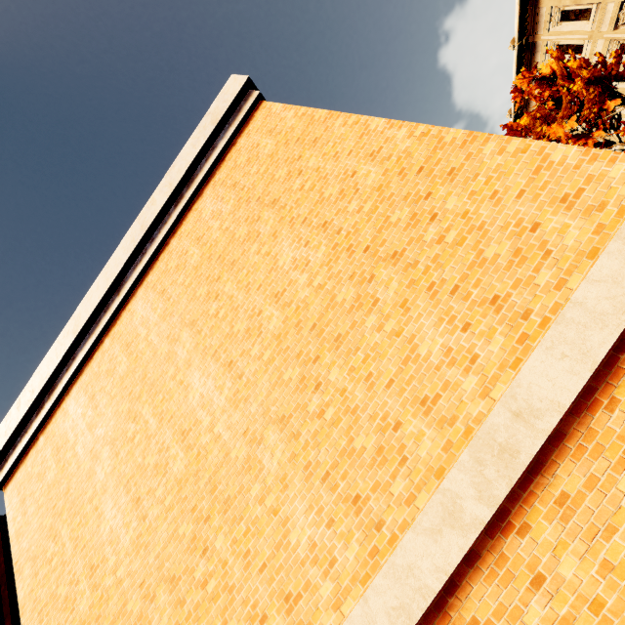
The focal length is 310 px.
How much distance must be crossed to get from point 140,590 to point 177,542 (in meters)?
0.79

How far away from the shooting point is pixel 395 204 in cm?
381

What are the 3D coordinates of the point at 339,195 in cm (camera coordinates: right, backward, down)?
(37, -430, -160)

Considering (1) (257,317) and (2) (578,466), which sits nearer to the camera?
(2) (578,466)

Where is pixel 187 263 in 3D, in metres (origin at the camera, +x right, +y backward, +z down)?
(-2.20, -5.53, -0.87)

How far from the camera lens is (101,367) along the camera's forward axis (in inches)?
230

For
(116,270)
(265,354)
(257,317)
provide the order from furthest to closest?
(116,270), (257,317), (265,354)

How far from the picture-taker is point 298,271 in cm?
423

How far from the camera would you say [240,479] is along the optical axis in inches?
145

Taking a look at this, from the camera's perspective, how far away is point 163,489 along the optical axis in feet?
13.8

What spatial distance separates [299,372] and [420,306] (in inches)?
62.1

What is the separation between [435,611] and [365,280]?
3.01 meters

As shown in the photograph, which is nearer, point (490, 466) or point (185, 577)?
point (490, 466)

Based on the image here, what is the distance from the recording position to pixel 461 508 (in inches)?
98.4

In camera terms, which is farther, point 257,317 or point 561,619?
point 257,317

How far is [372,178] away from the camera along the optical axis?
4.11 m

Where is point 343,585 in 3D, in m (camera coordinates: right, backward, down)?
(0.28, -2.82, 2.47)

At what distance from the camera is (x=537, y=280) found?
2826 millimetres

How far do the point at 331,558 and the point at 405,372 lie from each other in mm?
1879

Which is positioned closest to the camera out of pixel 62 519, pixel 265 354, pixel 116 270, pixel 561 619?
pixel 561 619

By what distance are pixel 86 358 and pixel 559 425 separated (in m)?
7.37

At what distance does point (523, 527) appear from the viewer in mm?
2363

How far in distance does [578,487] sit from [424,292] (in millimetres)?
1962
